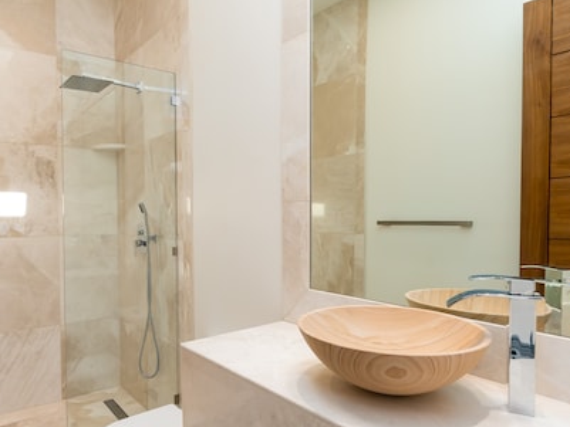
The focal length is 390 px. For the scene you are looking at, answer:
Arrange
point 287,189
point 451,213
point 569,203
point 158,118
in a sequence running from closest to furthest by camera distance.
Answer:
point 569,203 → point 451,213 → point 287,189 → point 158,118

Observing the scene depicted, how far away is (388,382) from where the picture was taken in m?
0.76

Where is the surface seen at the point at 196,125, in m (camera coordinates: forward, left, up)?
(1.70, 0.39, 0.38)

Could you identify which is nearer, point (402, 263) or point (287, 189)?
point (402, 263)

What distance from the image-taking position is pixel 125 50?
8.21 ft

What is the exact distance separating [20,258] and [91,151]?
0.95m

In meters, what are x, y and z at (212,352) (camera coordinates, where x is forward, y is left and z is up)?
(1.06, 0.21, -0.39)

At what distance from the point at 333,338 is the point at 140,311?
141 centimetres

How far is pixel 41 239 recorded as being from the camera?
2.30 metres

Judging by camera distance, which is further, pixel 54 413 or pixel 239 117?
pixel 54 413

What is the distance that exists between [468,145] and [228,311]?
3.42 feet

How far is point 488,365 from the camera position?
100 centimetres

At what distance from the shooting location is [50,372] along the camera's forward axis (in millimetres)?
2291

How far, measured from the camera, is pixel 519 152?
3.42 ft

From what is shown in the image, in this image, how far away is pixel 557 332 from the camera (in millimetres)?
930

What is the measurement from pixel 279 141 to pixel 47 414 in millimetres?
2145

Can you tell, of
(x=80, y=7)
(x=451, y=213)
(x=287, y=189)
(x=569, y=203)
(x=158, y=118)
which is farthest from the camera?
(x=80, y=7)

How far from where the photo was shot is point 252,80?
61.2 inches

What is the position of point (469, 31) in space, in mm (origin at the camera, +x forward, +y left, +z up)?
(1135, -471, 474)

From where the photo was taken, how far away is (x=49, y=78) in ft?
7.76

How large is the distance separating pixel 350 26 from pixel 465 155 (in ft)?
1.89

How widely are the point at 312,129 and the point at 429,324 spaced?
0.76 meters

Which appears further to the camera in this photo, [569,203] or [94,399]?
[94,399]
